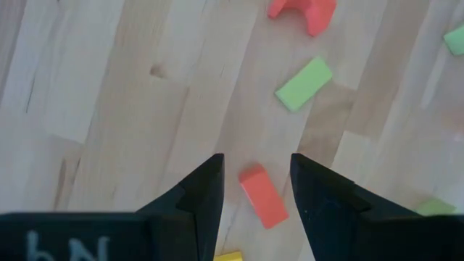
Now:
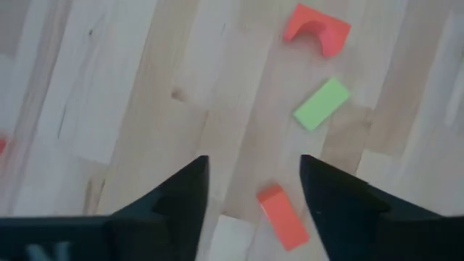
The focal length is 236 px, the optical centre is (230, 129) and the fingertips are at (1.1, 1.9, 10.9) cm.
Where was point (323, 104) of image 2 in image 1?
[307, 84]
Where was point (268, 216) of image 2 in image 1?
[248, 195]
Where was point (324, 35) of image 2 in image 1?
[309, 13]
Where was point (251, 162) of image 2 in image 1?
[233, 141]
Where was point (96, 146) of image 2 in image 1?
[70, 123]
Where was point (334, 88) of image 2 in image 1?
[318, 68]
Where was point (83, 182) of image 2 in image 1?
[57, 162]
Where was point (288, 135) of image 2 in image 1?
[271, 115]
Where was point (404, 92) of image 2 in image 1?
[385, 73]
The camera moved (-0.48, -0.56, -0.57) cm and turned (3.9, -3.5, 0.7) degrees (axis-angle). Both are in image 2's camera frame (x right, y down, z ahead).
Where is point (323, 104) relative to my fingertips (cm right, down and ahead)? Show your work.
Match in image 1: (307, 84)
Lens distortion: small
Without the rotation = (307, 84) rotated by (-3.9, 3.5, -0.7) degrees = (322, 99)
Disparity in y = 99 − 104 = -5 px, too small to triangulate
Depth ≈ 26.4 cm
Right of the camera = (x − centre x) × depth / focal length = (323 − 230) × 26.4 / 236 = 10.4 cm
Down from the camera = (y − centre y) × depth / focal length = (104 − 129) × 26.4 / 236 = -2.8 cm
Offset = (right, down, depth) − fingertips = (10.4, -2.8, 26.4) − (1.1, 1.9, 10.9) = (9.3, -4.7, 15.5) cm
Would closing now pinch that exact spot? no
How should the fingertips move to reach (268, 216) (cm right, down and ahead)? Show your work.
Match in image 1: (248, 195)
Lens distortion: small
Without the rotation = (248, 195) rotated by (-3.9, 3.5, -0.7) degrees = (264, 213)
Disparity in x = 264 − 268 = -4 px, too small to triangulate
Depth ≈ 24.9 cm
Right of the camera = (x − centre x) × depth / focal length = (268 − 230) × 24.9 / 236 = 4.0 cm
Down from the camera = (y − centre y) × depth / focal length = (216 − 129) × 24.9 / 236 = 9.2 cm
Offset = (right, down, depth) − fingertips = (4.0, 9.2, 24.9) − (1.1, 1.9, 10.9) = (2.9, 7.3, 14.0) cm
Would closing now pinch that exact spot? no
